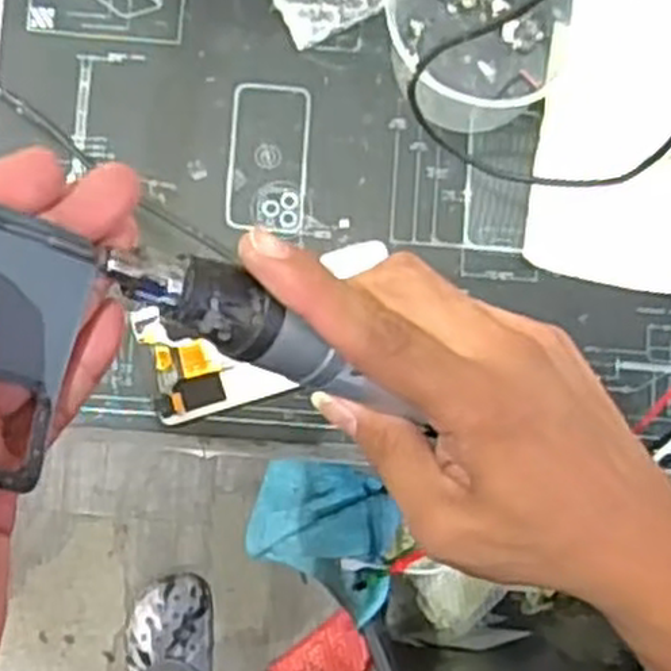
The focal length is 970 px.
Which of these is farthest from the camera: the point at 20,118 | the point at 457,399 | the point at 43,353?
the point at 20,118

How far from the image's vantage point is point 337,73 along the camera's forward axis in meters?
0.62

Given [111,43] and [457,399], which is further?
[111,43]

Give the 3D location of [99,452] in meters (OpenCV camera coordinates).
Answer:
(-0.328, 0.165, 1.333)

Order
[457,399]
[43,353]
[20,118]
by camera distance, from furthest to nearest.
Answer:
[20,118] > [457,399] > [43,353]

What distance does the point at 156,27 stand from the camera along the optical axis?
24.30 inches

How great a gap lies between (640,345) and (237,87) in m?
0.29

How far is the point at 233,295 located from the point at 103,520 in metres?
1.10

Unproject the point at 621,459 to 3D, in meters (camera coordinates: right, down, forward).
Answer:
(0.097, 0.043, 0.327)

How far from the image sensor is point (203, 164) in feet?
1.97

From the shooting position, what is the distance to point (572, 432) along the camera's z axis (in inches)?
12.44

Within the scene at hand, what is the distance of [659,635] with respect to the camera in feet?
1.05

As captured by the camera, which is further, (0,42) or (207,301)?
(0,42)

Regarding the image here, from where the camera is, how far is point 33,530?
1.31 m

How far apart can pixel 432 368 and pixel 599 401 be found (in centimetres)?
7.1

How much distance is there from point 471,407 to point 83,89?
39.7cm

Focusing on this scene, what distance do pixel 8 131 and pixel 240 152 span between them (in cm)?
13.8

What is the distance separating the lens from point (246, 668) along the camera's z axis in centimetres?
126.2

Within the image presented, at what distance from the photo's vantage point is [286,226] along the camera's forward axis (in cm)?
59.9

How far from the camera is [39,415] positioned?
0.896ft

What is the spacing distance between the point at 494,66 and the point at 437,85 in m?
0.04

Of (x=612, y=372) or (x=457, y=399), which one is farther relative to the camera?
(x=612, y=372)

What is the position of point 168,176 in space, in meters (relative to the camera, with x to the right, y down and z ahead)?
(-0.101, -0.094, 0.598)
